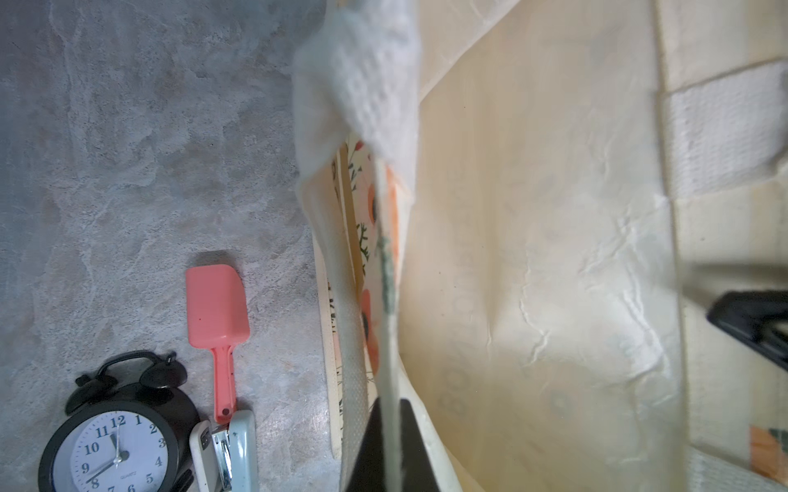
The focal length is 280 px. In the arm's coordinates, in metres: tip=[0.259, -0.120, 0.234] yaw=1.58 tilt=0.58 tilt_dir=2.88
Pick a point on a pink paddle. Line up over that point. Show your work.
Pink paddle: at (217, 318)
Going straight down, the gripper lands at: (350, 319)
Offset right in the image ≈ -0.129 m
Offset up in the image ≈ 0.007 m
Image right, in the arm's axes = (cos(yaw), sin(yaw)) = (cos(1.58), sin(1.58)) = (-0.009, 1.000)
Image up, in the arm's axes = (-sin(yaw), cos(yaw)) = (-1.000, -0.009)
Move = offset right × image right + offset up × image up = -0.129 × (-0.009, 1.000) + 0.007 × (-1.000, -0.009) = (-0.006, -0.129) m
New position = tip + move = (0.259, -0.120) + (-0.006, -0.129) = (0.253, -0.249) m
Distance to move = √((-0.006)² + (-0.129)²) = 0.129 m
Lined up before moving (within 0.02 m)? 0.129 ≥ 0.02, so no
